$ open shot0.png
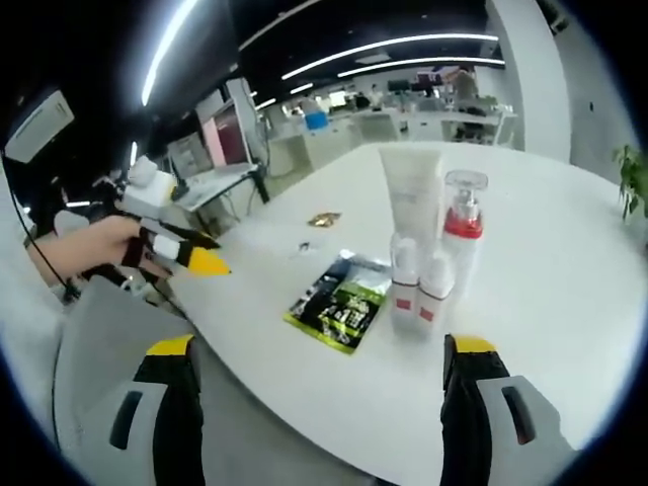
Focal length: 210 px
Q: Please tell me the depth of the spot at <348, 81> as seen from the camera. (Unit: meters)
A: 3.84 meters
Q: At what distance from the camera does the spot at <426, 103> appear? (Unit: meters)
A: 3.02 meters
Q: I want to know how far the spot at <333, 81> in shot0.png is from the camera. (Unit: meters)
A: 3.89 meters
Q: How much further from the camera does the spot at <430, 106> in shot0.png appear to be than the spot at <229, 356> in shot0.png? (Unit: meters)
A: 2.74 meters
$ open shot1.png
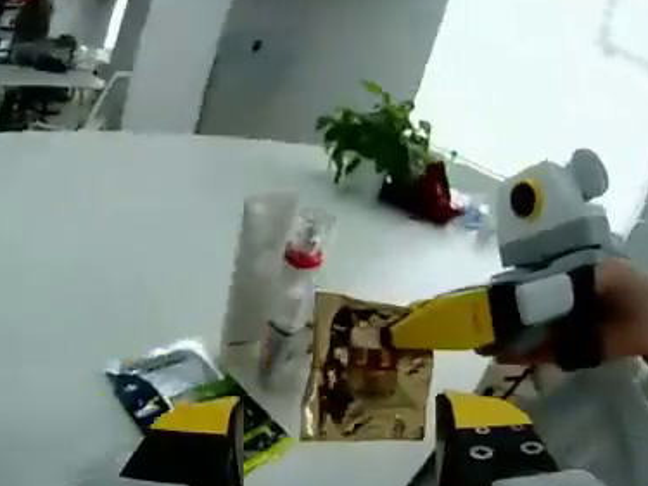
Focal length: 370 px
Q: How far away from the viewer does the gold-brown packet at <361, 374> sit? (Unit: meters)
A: 0.15 meters
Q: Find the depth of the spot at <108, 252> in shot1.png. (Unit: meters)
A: 0.46 meters
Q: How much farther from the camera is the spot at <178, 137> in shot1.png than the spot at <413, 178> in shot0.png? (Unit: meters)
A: 0.98 meters
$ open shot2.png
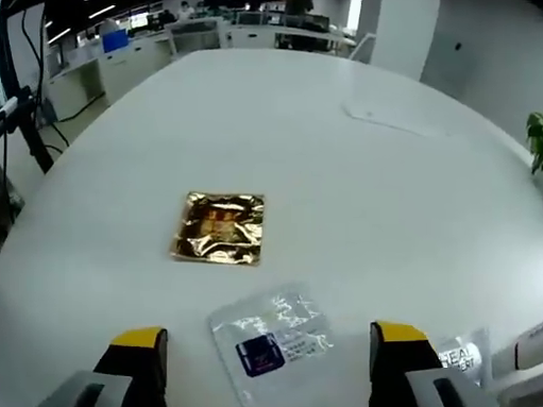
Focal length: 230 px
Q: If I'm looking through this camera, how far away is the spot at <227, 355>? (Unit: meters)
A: 0.10 meters
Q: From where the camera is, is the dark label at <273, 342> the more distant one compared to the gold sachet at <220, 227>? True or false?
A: false
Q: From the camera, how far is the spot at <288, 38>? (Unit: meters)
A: 2.44 meters
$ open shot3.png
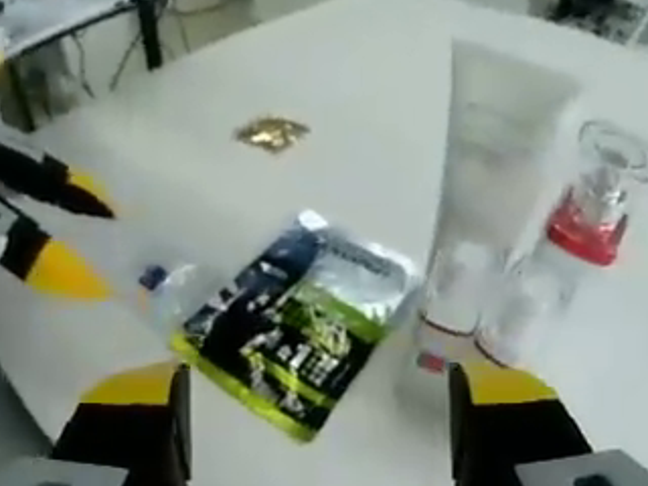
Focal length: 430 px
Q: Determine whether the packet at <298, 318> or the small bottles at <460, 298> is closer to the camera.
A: the small bottles
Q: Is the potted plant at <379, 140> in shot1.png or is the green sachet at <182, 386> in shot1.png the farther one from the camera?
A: the potted plant
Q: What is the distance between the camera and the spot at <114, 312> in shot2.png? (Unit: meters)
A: 0.11 meters
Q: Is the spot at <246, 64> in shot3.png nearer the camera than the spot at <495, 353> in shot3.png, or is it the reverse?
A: the spot at <495, 353> in shot3.png
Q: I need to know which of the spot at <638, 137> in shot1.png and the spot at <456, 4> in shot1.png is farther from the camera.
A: the spot at <456, 4> in shot1.png
